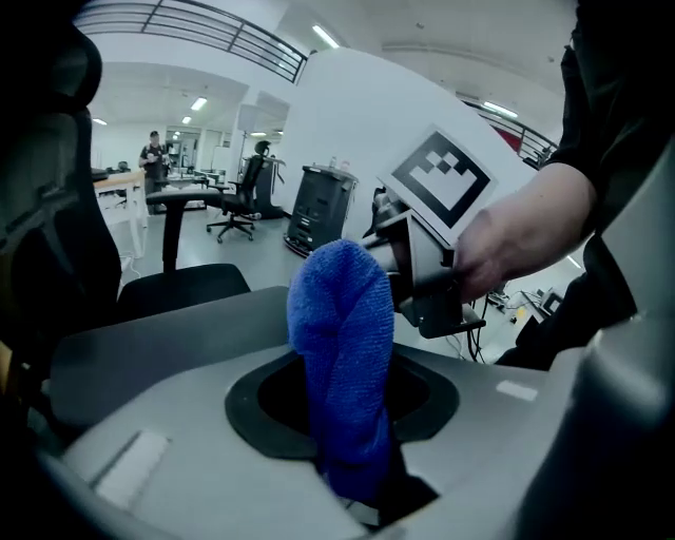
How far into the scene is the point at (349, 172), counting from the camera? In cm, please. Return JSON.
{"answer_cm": 214.7}
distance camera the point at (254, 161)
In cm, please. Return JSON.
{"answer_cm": 140.3}
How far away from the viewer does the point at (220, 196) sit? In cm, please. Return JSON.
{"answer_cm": 140.1}
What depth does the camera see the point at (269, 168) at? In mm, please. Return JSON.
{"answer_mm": 2247}
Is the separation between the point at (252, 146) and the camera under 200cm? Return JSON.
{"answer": false}
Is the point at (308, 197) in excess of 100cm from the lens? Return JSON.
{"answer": true}
